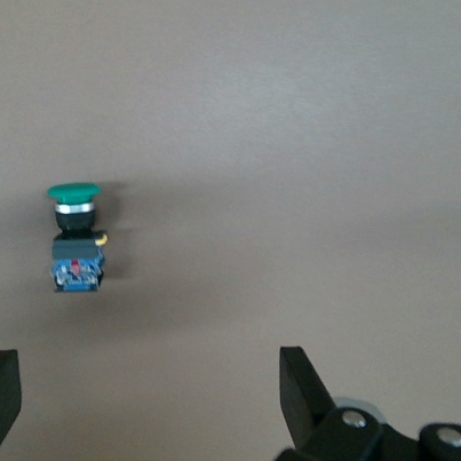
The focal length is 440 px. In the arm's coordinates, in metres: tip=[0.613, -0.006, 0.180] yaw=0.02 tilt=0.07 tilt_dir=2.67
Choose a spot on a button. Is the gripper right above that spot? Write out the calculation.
Button: pixel (76, 240)
Going straight down, the gripper lands at: (177, 251)
Gap right in the picture ≈ -0.073 m
Gap up in the picture ≈ 0.013 m
Picture right, in the arm's axes = (cos(yaw), sin(yaw)) = (cos(0.02), sin(0.02)) = (1.000, 0.020)
Picture up, in the arm's axes = (-sin(yaw), cos(yaw)) = (-0.020, 1.000)
Move = gap right · picture right + gap up · picture up = -0.073 · (1.000, 0.020) + 0.013 · (-0.020, 1.000) = (-0.073, 0.012) m
Goal = tip + move = (0.613, -0.006) + (-0.073, 0.012) = (0.540, 0.006) m
Length of the move = √((-0.073)² + 0.012²) = 0.074 m
Lined up (within 0.02 m)? 0.074 ≥ 0.02, so no
